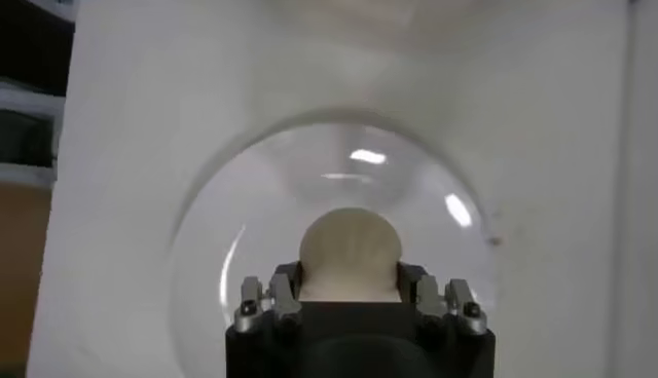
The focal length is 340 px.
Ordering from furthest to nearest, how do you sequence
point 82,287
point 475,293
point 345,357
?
point 475,293 → point 82,287 → point 345,357

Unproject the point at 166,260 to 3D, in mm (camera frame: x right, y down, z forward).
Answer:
(-165, 69, 331)

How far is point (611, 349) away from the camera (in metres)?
0.393

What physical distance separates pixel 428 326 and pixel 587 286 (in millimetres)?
369

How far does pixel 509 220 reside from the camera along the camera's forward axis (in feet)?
1.255

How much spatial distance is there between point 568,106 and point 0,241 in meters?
1.025

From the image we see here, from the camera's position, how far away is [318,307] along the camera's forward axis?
159 millimetres

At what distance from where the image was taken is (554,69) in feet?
1.293

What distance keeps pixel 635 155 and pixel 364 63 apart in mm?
334

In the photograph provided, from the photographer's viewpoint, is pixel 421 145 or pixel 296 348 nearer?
pixel 296 348

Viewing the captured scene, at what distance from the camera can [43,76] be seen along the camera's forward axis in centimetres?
71.8

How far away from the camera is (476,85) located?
379 mm

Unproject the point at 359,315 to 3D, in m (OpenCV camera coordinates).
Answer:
(0.012, 0.057, 0.152)

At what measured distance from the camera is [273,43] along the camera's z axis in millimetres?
349

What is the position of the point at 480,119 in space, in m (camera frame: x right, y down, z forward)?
(0.167, -0.080, 0.380)

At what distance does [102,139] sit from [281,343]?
0.989 ft

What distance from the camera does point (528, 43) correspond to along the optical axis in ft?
1.279

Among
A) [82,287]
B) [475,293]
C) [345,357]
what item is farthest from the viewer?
[475,293]

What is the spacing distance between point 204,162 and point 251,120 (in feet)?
0.209

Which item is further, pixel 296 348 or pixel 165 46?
pixel 165 46

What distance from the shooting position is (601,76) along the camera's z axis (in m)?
0.403

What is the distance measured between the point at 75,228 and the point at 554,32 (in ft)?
1.844
